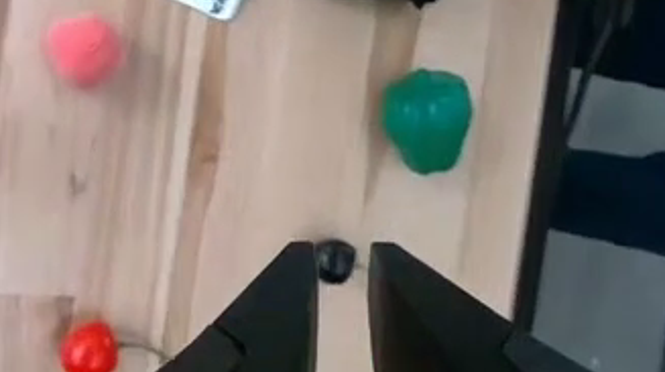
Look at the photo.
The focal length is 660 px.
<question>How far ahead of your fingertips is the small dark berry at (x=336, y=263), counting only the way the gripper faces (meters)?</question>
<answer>0.213 m</answer>
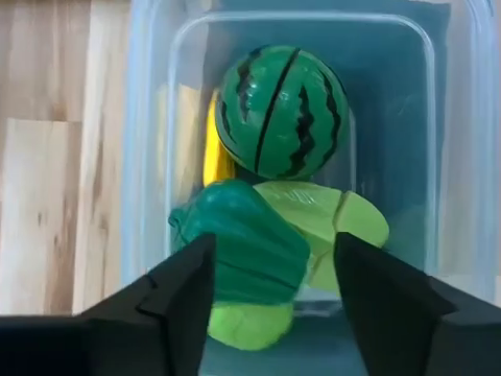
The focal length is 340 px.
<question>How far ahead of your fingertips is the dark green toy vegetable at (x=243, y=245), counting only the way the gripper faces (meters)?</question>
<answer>0.011 m</answer>
